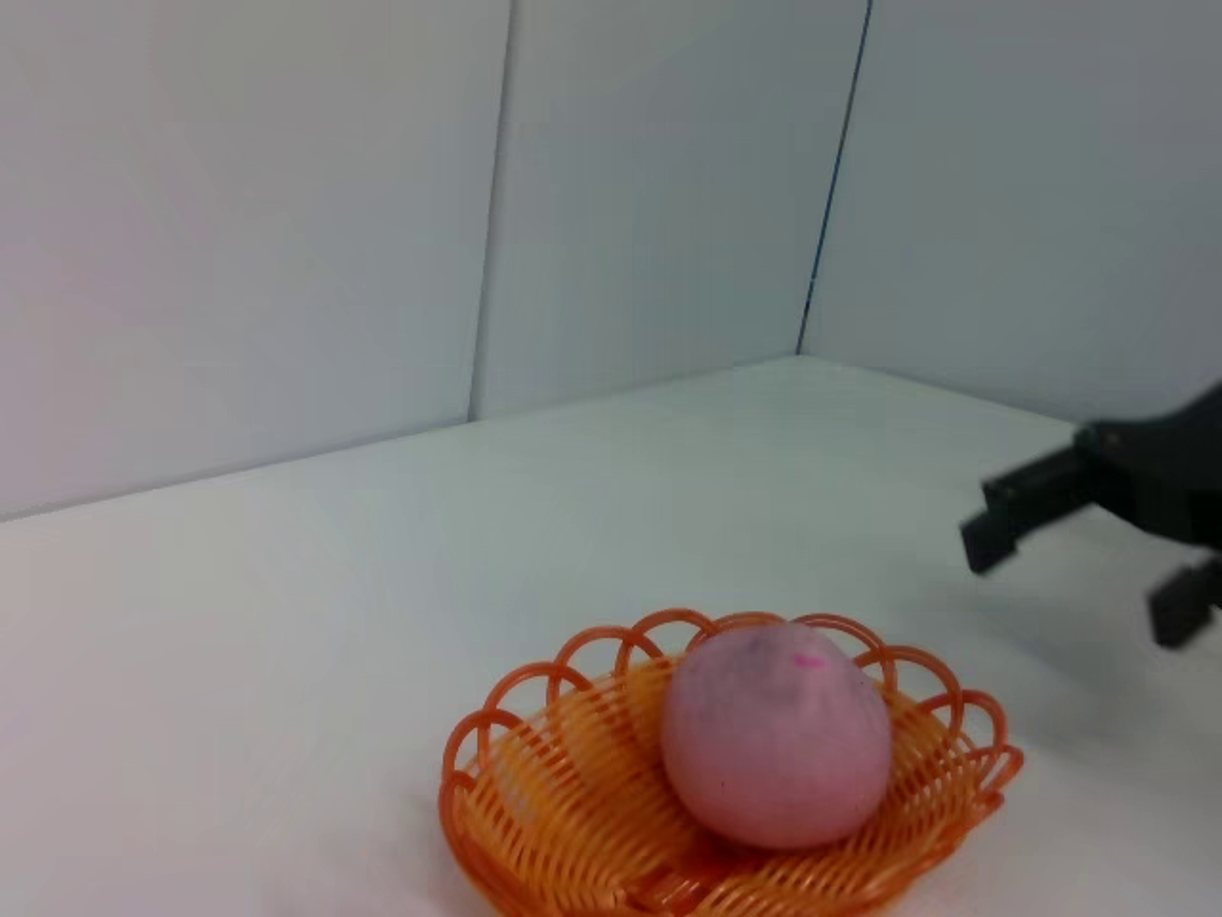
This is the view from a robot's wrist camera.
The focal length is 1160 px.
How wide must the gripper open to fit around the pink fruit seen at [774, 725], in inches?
about 2.4 in

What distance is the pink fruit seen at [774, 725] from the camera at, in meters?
about 0.303 m

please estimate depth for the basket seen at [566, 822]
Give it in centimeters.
about 30.7 cm

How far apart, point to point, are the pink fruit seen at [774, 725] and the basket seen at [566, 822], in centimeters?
about 6.0 cm

